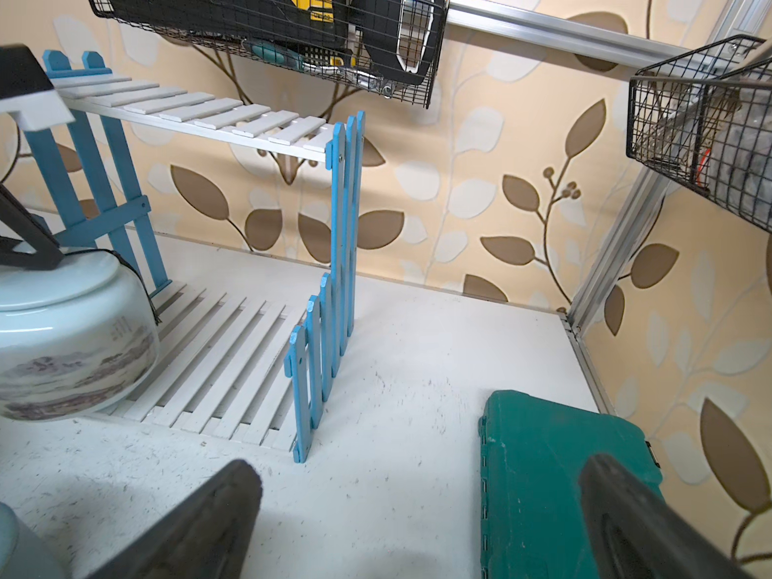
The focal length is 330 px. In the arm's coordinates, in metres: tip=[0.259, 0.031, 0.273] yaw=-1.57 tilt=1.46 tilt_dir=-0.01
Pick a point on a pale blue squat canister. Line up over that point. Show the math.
Pale blue squat canister: at (50, 329)
Spot straight below the gripper: below the image
Offset right in the image ≈ -0.268 m
Offset up in the image ≈ 0.143 m
Image right, in the arm's axes = (cos(yaw), sin(yaw)) = (cos(-1.57), sin(-1.57)) = (0.001, -1.000)
Image up, in the arm's axes = (-sin(yaw), cos(yaw)) = (1.000, 0.001)
Move = offset right * image right + offset up * image up = -0.268 * (0.001, -1.000) + 0.143 * (1.000, 0.001) = (0.143, 0.268) m
Target = tip + move = (0.259, 0.031) + (0.143, 0.268) = (0.402, 0.299) m
Distance to move = sqrt(0.143^2 + 0.268^2) = 0.304 m
Already lined up (within 0.02 m)? 0.304 >= 0.02, so no
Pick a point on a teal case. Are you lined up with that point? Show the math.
Teal case: at (548, 462)
Spot straight below the gripper: below the image
Offset right in the image ≈ 0.170 m
Offset up in the image ≈ 0.149 m
Image right, in the arm's axes = (cos(yaw), sin(yaw)) = (cos(-1.57), sin(-1.57)) = (0.001, -1.000)
Image up, in the arm's axes = (-sin(yaw), cos(yaw)) = (1.000, 0.001)
Move = offset right * image right + offset up * image up = 0.170 * (0.001, -1.000) + 0.149 * (1.000, 0.001) = (0.149, -0.170) m
Target = tip + move = (0.259, 0.031) + (0.149, -0.170) = (0.408, -0.139) m
Distance to move = sqrt(0.149^2 + (-0.170)^2) = 0.226 m
Lined up (within 0.02 m)? 0.226 >= 0.02, so no
